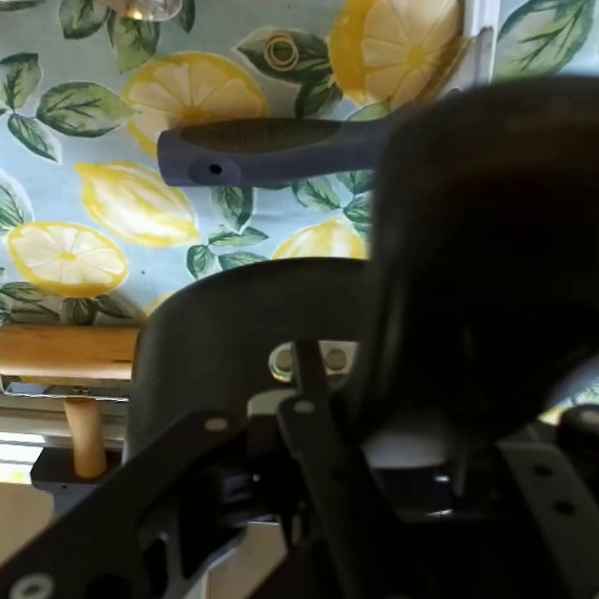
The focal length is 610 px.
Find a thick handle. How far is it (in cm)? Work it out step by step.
Pixel: (254, 150)
Opposite edges: (279, 119), (282, 182)
Apparent size = √((282 - 279)² + (182 - 119)²) = 63 px
True size ≈ 3.1 cm
Depth = focal length · true size / apparent size = 610 · 3.1 / 63 = 30.0 cm
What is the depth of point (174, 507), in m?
0.099
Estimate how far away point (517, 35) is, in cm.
28.6
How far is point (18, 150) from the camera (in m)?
0.344
